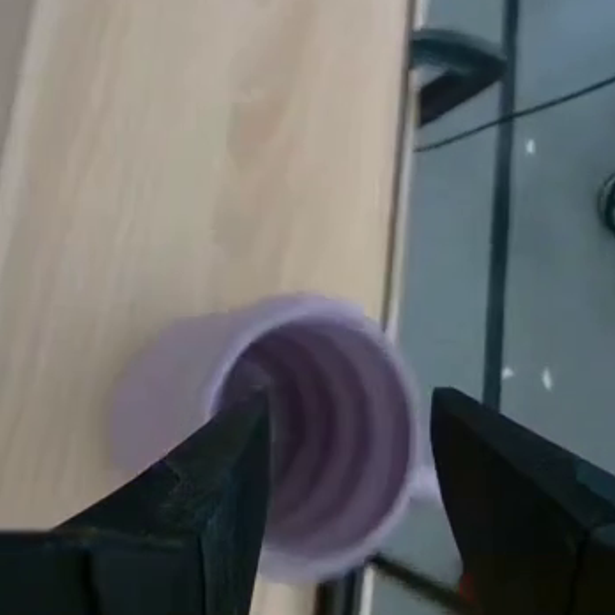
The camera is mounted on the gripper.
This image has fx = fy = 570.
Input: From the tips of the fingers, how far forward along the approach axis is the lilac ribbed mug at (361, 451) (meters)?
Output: Roughly 0.078 meters ahead of the tips.
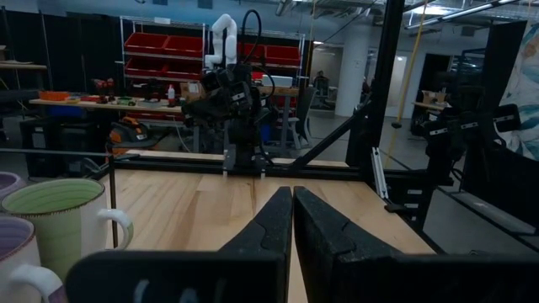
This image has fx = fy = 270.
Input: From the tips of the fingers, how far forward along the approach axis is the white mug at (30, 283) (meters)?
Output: Roughly 0.058 meters ahead of the tips.
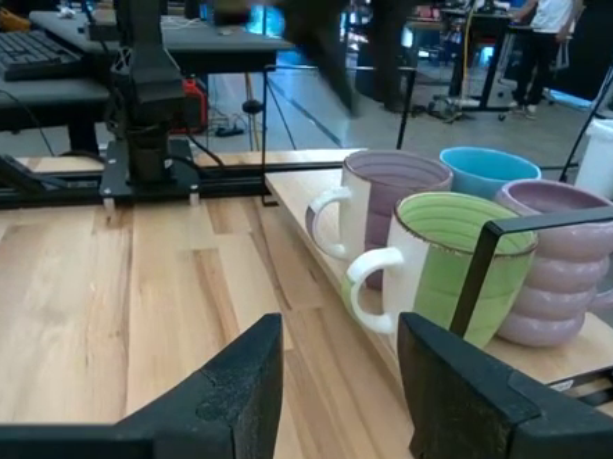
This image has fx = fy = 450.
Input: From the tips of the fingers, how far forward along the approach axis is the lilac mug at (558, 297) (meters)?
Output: Roughly 0.180 meters ahead of the tips.
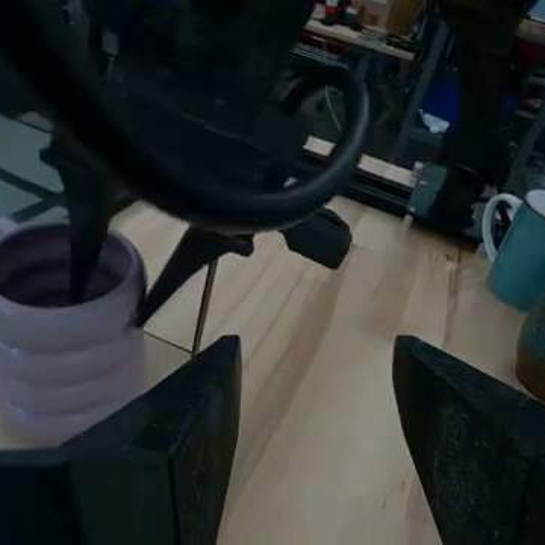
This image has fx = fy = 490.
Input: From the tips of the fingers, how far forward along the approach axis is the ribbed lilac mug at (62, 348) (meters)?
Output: Roughly 0.110 meters ahead of the tips.
